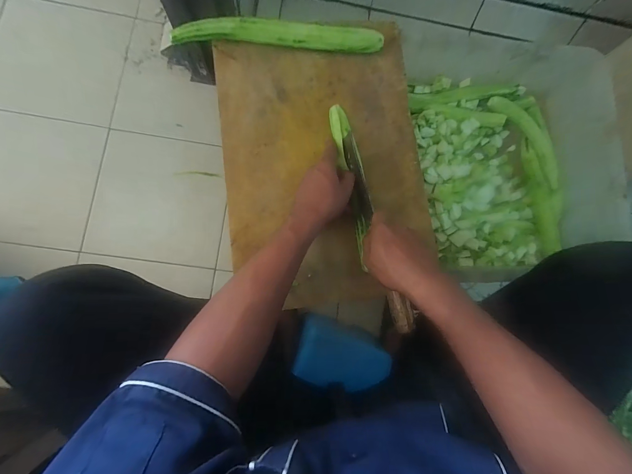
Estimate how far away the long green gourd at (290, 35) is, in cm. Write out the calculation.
Edges: (173, 29), (384, 39)
Physical size ~ 35.5 cm
Size in pixels = sqrt((384 - 173)**2 + (39 - 29)**2) = 211 px
Focal length ~ 300 px
Distance = focal length * physical size / size in pixels = 300 * 35.5 / 211 = 50.5 cm
